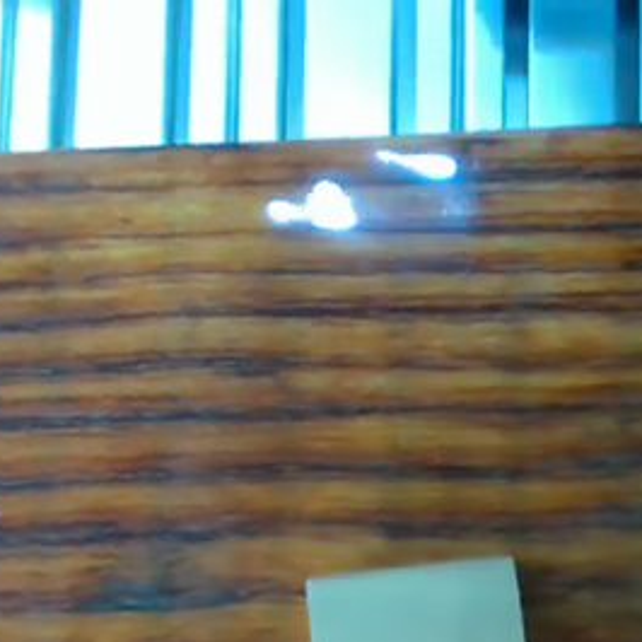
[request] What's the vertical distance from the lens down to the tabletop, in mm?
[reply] About 369 mm.
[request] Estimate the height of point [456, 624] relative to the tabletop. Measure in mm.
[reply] About 56 mm.
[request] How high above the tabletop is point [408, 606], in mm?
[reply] About 56 mm.
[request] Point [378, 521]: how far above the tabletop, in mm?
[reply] About 0 mm.
